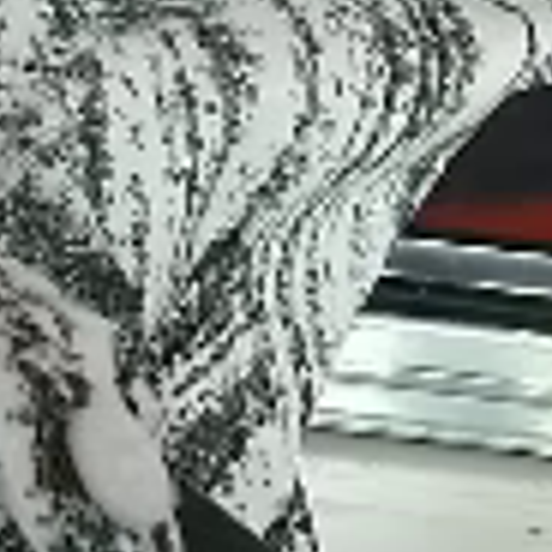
- Depth to the spot at (543,153), please. Use cm. Number only.
= 39
- distance from the spot at (543,219) to the spot at (537,453)? Use cm. Number only.
= 8
- Would the spot at (537,453) be more than 20 cm from the camera in this shot? Yes or no?
= yes
- Between the spot at (543,153) and the spot at (375,357), what's the distance? Use cm. Number only.
= 8
- How far do you reckon the spot at (537,159) is from the spot at (405,303)? Use cm. Number only.
= 5
